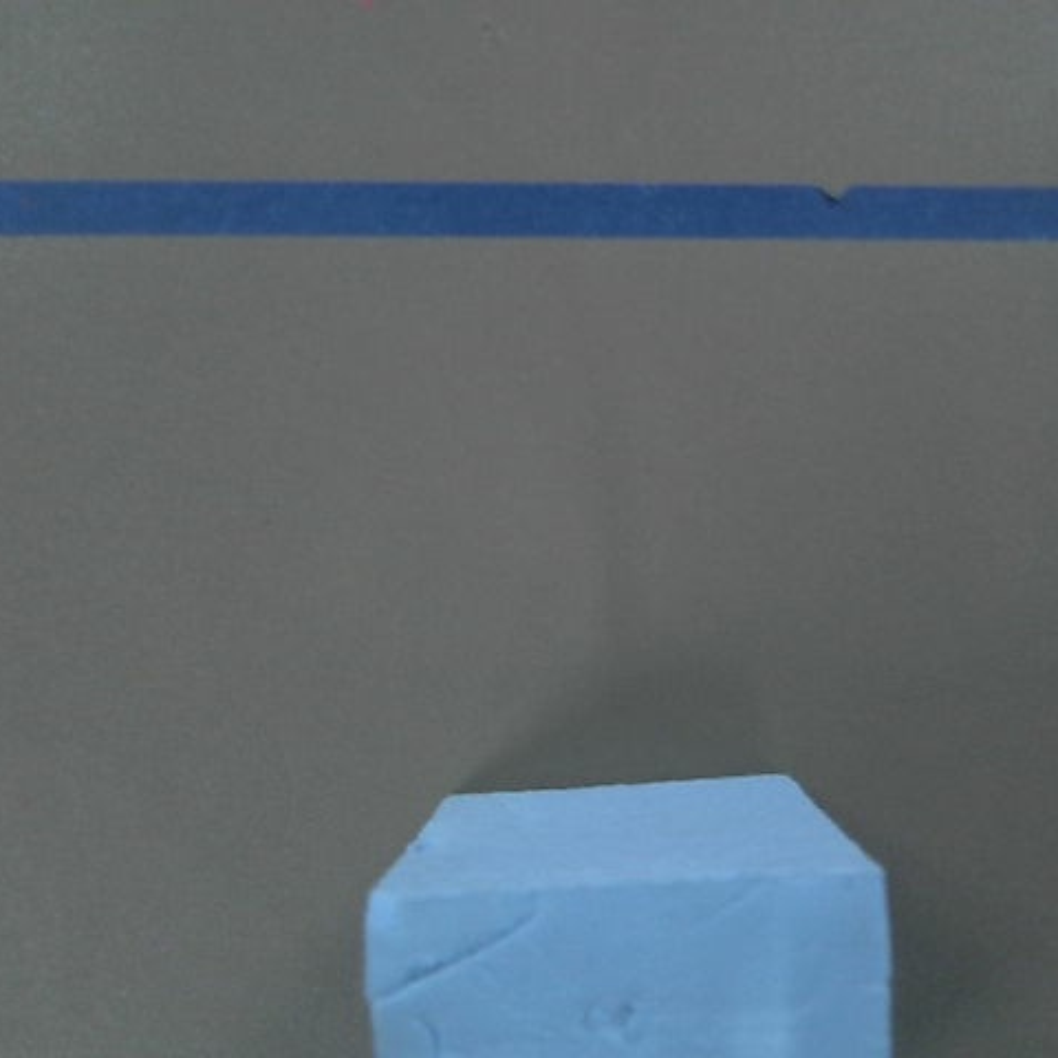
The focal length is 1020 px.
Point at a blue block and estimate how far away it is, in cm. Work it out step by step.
Location: (655, 920)
Opposite edges: (366, 916), (887, 916)
Span in pixels = 887 - 366 = 521 px
Actual span ~ 6.0 cm
Depth = focal length * actual span / span in pixels = 1020 * 6.0 / 521 = 11.7 cm
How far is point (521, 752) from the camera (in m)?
0.18
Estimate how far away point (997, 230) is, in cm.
18.5
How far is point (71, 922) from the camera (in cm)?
17.6
